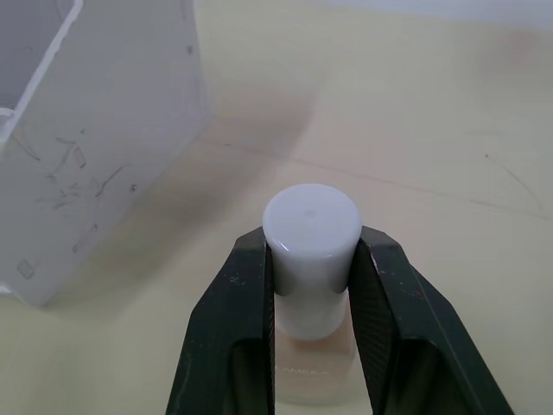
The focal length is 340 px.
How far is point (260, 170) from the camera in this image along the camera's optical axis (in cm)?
26.0

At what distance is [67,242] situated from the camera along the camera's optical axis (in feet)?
0.607

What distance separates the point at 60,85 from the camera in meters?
0.153

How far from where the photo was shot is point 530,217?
23.1cm

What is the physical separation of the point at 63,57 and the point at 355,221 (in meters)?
0.151

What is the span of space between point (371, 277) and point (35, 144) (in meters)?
0.157

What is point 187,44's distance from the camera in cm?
23.4

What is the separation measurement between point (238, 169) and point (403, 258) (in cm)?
20.0

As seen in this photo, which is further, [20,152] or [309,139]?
[309,139]

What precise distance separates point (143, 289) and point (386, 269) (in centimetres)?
15.9

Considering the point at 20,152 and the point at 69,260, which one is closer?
the point at 20,152

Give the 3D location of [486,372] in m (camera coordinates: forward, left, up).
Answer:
(0.056, -0.035, -0.028)

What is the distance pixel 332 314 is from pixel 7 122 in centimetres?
15.0

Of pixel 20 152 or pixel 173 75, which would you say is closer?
pixel 20 152

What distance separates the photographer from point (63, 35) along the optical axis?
5.84 inches

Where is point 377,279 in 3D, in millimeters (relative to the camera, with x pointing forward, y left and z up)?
(69, -20, -15)

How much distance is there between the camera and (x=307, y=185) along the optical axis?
0.305 ft

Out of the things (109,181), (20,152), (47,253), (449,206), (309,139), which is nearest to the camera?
(20,152)

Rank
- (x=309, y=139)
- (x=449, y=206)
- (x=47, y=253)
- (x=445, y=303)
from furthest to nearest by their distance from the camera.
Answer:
1. (x=309, y=139)
2. (x=449, y=206)
3. (x=47, y=253)
4. (x=445, y=303)

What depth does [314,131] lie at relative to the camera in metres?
0.296

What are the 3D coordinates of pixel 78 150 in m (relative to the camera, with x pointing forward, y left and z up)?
(0.174, 0.104, 0.028)

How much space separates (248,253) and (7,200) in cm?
13.2

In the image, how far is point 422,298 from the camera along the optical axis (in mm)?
64
